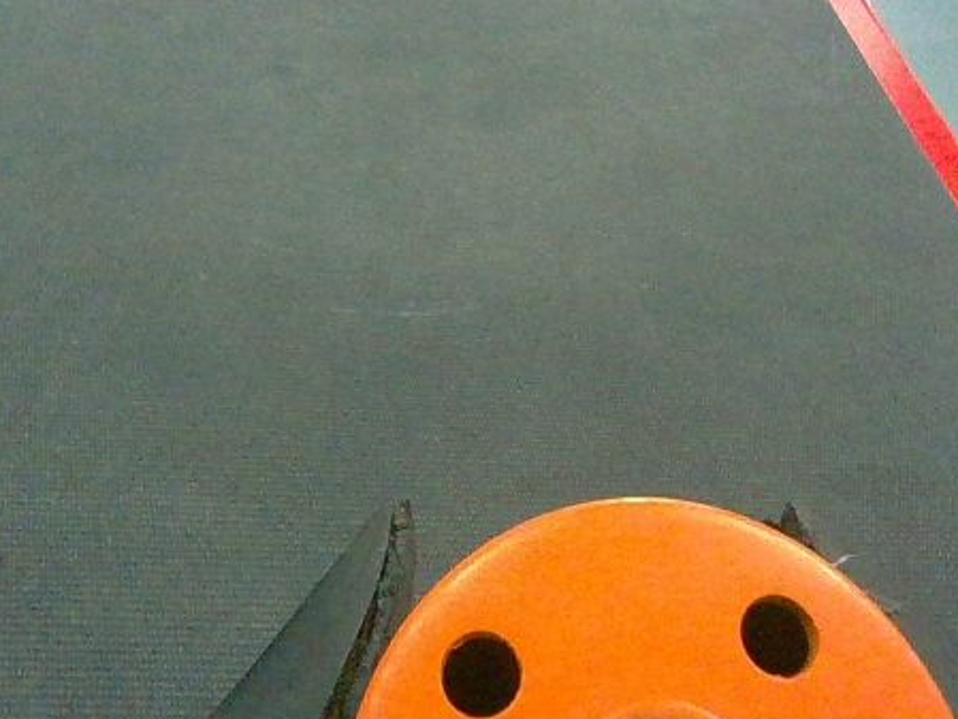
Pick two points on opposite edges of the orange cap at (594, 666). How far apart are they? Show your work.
Physical size ~ 4.4 cm
Opposite edges: (378, 666), (924, 666)
Size in the image = 924 - 378 = 546 px
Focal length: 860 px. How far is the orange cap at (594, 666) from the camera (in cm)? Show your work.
Depth = focal length * physical size / size in the image = 860 * 4.4 / 546 = 6.9 cm
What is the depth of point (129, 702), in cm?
23.0
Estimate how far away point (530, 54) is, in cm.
50.5
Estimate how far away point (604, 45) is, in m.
0.524
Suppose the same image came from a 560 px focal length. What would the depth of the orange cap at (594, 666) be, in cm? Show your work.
Depth = focal length * physical size / size in the image = 560 * 4.4 / 546 = 4.5 cm
